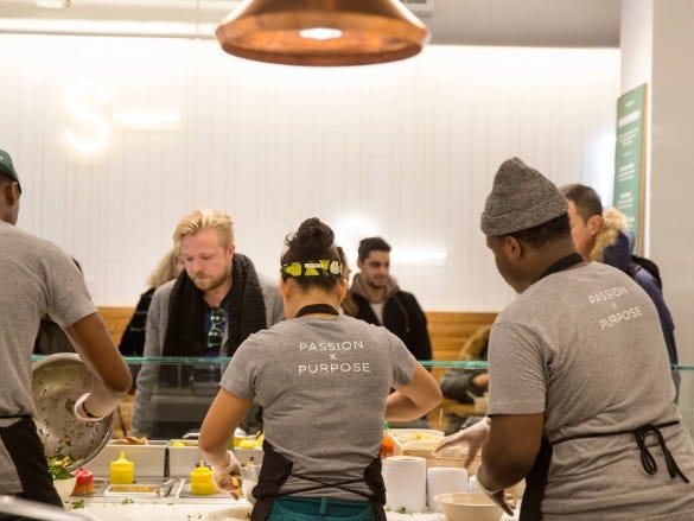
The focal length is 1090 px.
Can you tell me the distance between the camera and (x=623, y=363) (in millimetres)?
2296

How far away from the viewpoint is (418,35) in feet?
9.53

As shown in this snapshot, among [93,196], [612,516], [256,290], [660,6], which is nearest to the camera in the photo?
[612,516]

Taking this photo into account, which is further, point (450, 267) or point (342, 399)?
point (450, 267)

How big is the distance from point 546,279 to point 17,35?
6528mm

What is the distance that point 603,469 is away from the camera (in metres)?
2.28

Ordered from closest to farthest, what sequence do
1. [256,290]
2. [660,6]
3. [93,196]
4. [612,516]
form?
[612,516]
[256,290]
[660,6]
[93,196]

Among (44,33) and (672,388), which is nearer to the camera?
(672,388)

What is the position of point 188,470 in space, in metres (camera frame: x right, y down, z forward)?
(-0.52, 0.69, 3.58)

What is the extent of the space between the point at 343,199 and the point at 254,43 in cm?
523

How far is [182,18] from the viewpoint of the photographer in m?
8.03

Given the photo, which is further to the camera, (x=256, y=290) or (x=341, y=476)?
(x=256, y=290)

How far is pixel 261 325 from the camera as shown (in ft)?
14.4

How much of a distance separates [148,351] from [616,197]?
4047 mm

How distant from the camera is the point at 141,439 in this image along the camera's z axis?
367 cm

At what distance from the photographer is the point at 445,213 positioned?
27.2 ft

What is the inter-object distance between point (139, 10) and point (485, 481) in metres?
6.34

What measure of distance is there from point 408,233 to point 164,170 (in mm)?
1901

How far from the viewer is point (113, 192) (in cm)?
811

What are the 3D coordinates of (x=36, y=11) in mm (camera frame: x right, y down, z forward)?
(-2287, -1834, 7965)

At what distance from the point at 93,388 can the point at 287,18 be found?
1.07 meters

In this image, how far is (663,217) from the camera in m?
6.83

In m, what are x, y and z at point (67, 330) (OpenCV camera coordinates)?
(-0.68, 0.17, 2.62)
